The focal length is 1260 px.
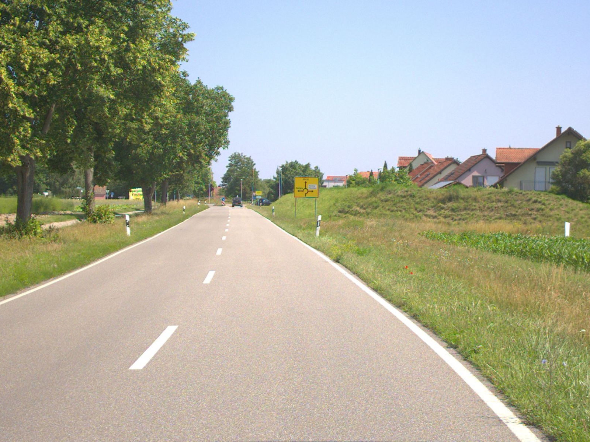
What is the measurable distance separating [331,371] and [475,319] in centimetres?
315

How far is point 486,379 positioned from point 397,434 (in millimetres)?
2698

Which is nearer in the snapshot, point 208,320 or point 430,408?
point 430,408

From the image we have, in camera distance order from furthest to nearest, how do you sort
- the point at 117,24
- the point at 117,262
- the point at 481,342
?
the point at 117,24
the point at 117,262
the point at 481,342

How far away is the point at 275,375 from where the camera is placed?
36.2ft

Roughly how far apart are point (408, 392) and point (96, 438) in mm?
2897

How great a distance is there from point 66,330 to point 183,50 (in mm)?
24853

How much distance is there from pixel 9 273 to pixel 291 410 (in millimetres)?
14517

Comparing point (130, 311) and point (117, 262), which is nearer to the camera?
point (130, 311)

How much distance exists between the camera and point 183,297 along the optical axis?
65.1 feet

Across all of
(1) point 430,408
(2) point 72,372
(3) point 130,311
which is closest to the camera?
(1) point 430,408

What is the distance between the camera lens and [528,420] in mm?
8659

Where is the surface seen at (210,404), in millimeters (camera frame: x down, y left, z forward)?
(1367, 628, 9456)

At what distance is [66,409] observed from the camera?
9396mm

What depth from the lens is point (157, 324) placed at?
15.7 metres

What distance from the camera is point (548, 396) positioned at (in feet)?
30.1

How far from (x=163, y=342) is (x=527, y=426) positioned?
19.5 feet

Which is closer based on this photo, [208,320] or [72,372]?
[72,372]

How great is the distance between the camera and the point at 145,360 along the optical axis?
39.5ft

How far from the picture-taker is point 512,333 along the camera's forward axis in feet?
43.6

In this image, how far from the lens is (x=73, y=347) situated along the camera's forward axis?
13.5 metres

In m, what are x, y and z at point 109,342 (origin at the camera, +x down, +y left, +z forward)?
(1.30, 2.00, 13.66)

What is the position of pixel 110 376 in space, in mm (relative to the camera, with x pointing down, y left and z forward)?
(1343, 1608, 11032)
